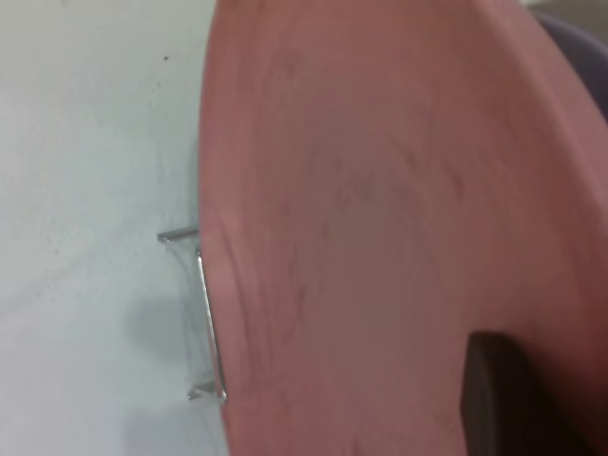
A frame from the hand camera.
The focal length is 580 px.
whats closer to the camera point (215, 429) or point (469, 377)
Looking at point (215, 429) and point (469, 377), the camera sits closer to point (469, 377).
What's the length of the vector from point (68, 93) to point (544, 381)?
A string stretched from point (68, 93) to point (544, 381) would measure 284 mm.
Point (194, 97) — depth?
The camera is separated from point (194, 97) by 332 mm.
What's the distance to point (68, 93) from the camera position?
The picture puts point (68, 93) at a depth of 313 mm.
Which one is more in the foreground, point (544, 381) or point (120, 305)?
Of point (544, 381) and point (120, 305), the shallower in depth is point (544, 381).
